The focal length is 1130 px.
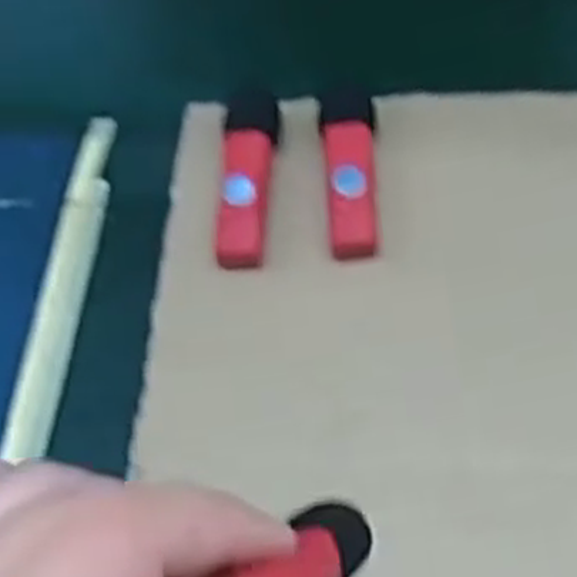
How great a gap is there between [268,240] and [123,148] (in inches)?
6.83

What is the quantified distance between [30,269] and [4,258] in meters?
0.01

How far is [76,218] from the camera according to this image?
50.6 centimetres

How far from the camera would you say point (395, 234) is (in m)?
0.37

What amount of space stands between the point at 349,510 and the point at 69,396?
230mm

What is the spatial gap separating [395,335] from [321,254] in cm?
3.7

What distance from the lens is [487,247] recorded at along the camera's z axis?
0.36m

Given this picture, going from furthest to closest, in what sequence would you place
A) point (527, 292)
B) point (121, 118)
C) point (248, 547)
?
point (121, 118) > point (527, 292) > point (248, 547)

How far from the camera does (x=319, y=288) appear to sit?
1.200ft

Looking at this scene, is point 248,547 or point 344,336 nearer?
point 248,547

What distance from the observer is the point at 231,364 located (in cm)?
35.8

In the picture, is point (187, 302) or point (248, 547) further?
point (187, 302)

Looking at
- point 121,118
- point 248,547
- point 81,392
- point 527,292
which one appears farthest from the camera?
point 121,118

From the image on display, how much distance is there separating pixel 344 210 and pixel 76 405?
0.512 ft

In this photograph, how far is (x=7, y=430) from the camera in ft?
1.49

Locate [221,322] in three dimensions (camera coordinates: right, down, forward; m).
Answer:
(-0.021, 0.011, 0.365)

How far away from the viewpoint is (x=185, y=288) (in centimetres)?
37.1

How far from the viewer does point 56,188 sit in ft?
1.70

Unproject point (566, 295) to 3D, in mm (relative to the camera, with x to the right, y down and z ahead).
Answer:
(85, 2, 344)

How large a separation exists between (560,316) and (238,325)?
10.1cm

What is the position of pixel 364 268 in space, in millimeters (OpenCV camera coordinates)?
(24, -6, 366)

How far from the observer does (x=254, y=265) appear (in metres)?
0.37

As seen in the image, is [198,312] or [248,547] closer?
[248,547]
